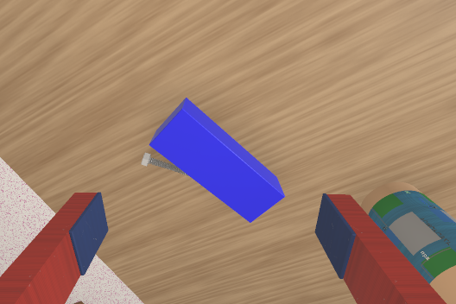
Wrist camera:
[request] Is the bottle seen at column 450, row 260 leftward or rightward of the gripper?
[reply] right
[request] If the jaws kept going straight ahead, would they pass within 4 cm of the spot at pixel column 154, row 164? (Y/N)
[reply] N.
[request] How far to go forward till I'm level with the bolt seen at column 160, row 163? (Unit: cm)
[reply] 13.5
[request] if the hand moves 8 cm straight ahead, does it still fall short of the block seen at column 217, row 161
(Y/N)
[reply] Y.
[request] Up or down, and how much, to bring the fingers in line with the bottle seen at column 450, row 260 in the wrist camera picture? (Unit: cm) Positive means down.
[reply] 8.3
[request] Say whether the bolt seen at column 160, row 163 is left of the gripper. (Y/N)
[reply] Y.
